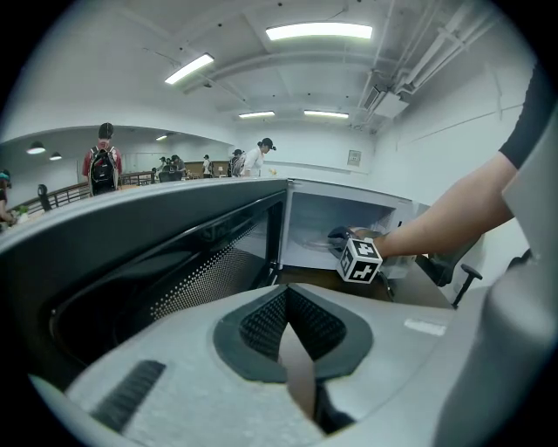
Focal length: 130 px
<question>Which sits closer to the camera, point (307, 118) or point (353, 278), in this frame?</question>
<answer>point (353, 278)</answer>
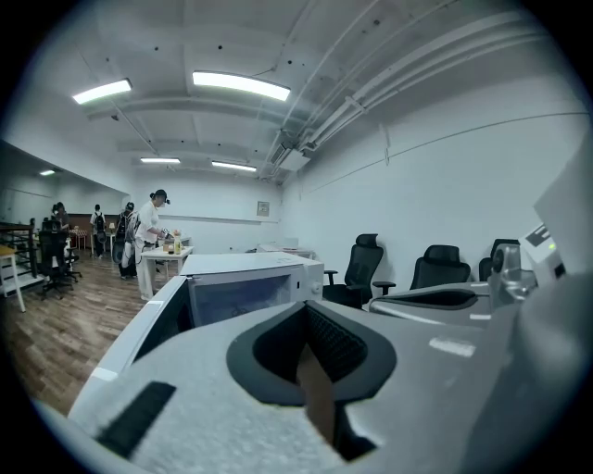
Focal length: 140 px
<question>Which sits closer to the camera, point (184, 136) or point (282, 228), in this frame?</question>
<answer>point (184, 136)</answer>
